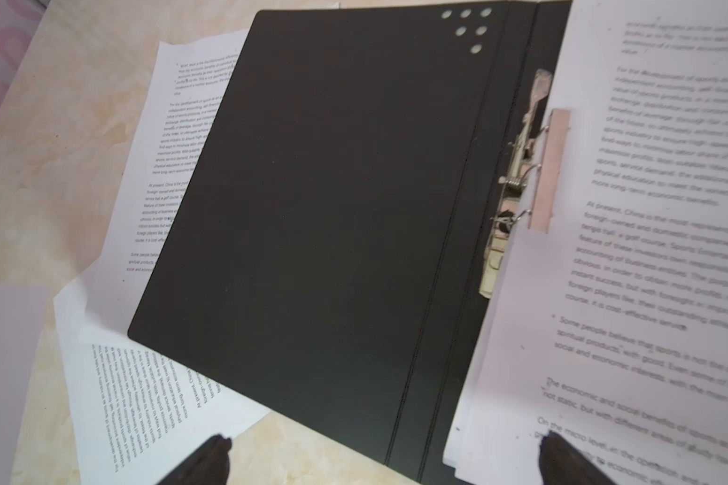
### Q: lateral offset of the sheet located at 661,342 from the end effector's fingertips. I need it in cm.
right: 14 cm

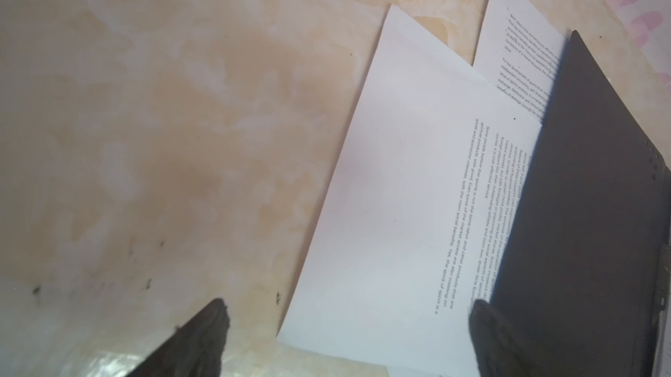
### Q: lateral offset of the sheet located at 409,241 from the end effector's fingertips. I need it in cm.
right: 4 cm

